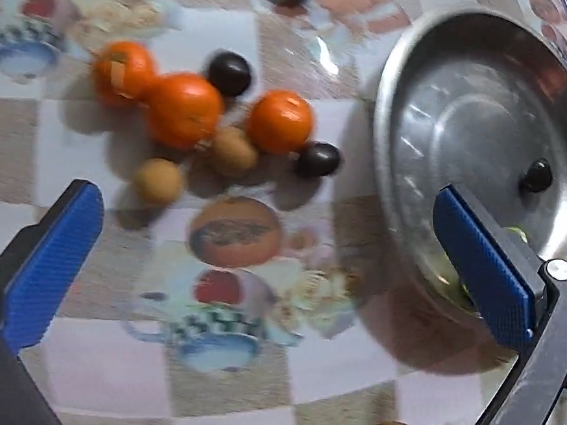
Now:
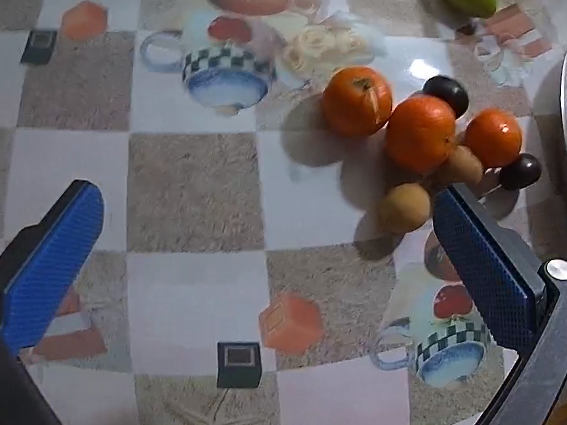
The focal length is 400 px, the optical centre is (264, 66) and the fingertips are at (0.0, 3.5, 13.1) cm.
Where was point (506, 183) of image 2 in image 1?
[301, 172]
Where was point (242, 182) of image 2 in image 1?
[24, 143]
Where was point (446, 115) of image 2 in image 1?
[199, 94]
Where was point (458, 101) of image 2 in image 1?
[237, 79]
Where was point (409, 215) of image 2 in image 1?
[150, 190]
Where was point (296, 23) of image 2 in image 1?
out of view
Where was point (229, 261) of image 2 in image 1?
[7, 210]
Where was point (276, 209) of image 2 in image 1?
[47, 169]
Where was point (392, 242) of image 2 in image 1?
[150, 215]
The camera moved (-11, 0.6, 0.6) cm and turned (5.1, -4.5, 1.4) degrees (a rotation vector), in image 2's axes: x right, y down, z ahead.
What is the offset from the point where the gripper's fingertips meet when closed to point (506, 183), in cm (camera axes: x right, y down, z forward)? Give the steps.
In image 1: (301, 172)
Lens distortion: too large to triangulate
Estimated depth ≈ 20.1 cm
Right of the camera ≈ 14.6 cm
Down from the camera ≈ 7.0 cm
Offset = (right, down, depth) - fingertips = (14.6, 7.0, 20.1) - (0.0, 3.5, 13.1) = (14.6, 3.5, 7.0) cm
Between the fingers? no
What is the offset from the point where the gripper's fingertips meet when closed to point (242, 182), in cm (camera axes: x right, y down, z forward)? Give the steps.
In image 1: (24, 143)
Lens distortion: too large to triangulate
Estimated depth ≈ 19.4 cm
Right of the camera ≈ -1.1 cm
Down from the camera ≈ 5.8 cm
Offset = (right, down, depth) - fingertips = (-1.1, 5.8, 19.4) - (0.0, 3.5, 13.1) = (-1.1, 2.3, 6.3) cm
Between the fingers? no
